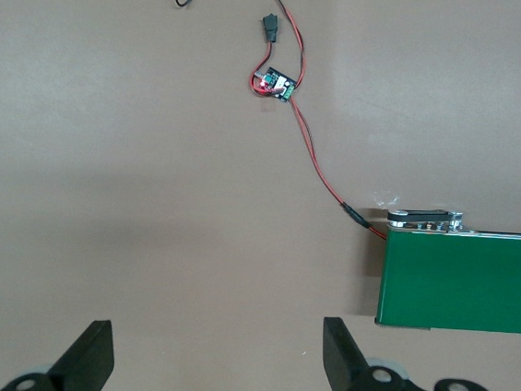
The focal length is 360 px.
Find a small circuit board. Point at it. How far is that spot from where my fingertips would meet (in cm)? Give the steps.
Where the fingertips would meet: pixel (220, 327), depth ≈ 16.4 cm
Small circuit board: pixel (273, 81), depth ≈ 54.4 cm
Forward = object depth - fingertip depth = 54.4 - 16.4 = 38.0 cm
Right of the fingertips ≈ 5.7 cm
Down from the fingertips ≈ -23.1 cm
Total distance = sqrt(forward^2 + right^2 + down^2) = sqrt(38.0^2 + 5.7^2 + (-23.1)^2) = 44.8 cm
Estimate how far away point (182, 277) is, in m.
0.614
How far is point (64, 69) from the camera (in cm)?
55.7
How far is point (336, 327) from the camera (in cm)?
13.8
